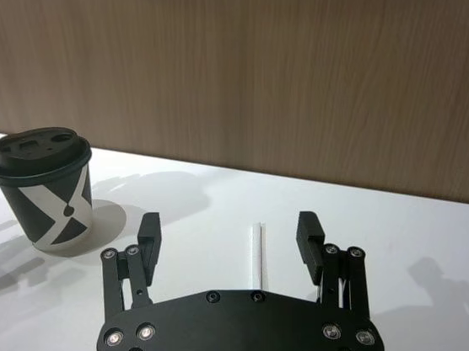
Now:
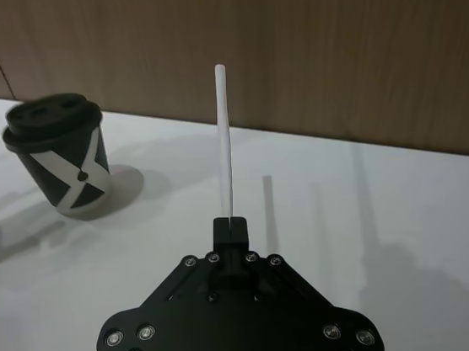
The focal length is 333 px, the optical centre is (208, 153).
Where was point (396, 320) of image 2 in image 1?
out of view
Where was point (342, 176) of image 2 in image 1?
hidden
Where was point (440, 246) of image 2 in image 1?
[436, 326]
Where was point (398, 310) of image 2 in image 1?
out of view
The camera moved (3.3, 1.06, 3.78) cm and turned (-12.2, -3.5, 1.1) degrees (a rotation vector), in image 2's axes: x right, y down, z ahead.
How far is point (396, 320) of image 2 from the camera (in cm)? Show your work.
Match in image 1: out of view, so can't triangulate
Depth ~ 19.4 cm
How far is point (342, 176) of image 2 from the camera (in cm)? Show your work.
Match in image 1: hidden, so can't triangulate
Depth ~ 28.6 cm
